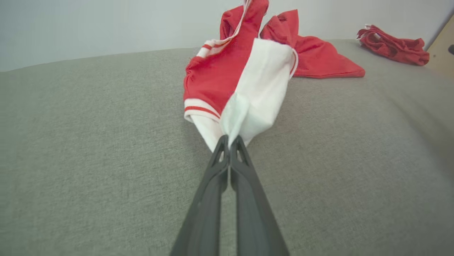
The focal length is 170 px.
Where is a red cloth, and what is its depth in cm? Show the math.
Location: (322, 64)
Edges: (269, 20), (334, 77)
Span in the image = √((334 − 269)² + (77 − 20)²) = 86 px
Physical span ≈ 15.4 cm
Depth = focal length × physical span / span in the image = 170 × 15.4 / 86 = 30.4 cm
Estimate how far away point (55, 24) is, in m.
0.406
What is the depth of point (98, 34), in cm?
45.6
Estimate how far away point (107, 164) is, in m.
0.166
